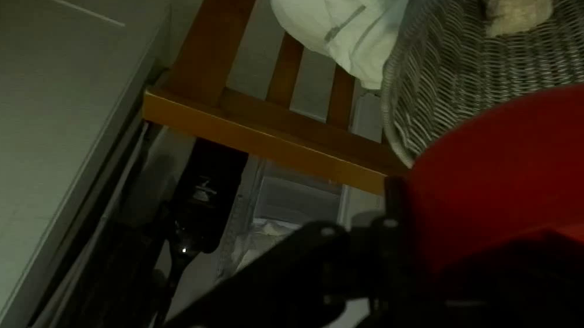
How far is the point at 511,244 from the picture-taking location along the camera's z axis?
0.374 ft

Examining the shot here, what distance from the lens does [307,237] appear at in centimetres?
11.9

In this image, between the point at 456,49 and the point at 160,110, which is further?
the point at 160,110

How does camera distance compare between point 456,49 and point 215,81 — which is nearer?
point 456,49

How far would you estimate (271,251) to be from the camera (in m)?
0.113

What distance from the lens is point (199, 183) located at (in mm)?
1858

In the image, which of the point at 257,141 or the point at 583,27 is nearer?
the point at 583,27

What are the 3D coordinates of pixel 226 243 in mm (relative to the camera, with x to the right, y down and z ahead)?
(-269, 331, 1808)

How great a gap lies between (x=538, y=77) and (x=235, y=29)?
407 mm

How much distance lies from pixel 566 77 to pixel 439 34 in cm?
12.2

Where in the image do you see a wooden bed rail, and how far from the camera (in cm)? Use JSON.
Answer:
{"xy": [276, 146], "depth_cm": 59.7}

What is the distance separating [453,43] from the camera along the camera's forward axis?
1.354ft

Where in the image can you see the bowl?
(556, 162)

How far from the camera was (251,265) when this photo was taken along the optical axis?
108 mm

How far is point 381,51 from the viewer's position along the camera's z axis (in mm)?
478

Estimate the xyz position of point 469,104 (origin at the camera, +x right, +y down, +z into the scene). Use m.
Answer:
(0.169, -0.056, 0.395)

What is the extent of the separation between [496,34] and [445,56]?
0.213ft

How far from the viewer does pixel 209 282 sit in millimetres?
1807

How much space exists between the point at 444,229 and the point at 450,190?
0.041ft
